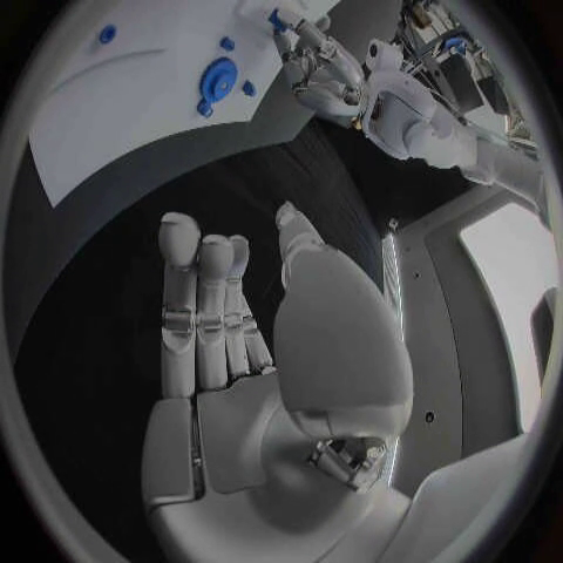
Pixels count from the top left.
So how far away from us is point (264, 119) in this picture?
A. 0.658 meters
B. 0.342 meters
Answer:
B
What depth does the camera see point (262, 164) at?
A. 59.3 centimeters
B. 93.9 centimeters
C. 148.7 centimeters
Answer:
B
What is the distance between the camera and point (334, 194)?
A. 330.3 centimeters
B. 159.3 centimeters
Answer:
B
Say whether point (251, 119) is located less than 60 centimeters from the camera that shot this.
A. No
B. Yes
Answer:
B
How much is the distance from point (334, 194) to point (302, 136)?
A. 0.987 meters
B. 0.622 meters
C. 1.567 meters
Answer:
B
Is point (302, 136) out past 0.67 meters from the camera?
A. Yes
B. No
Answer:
A
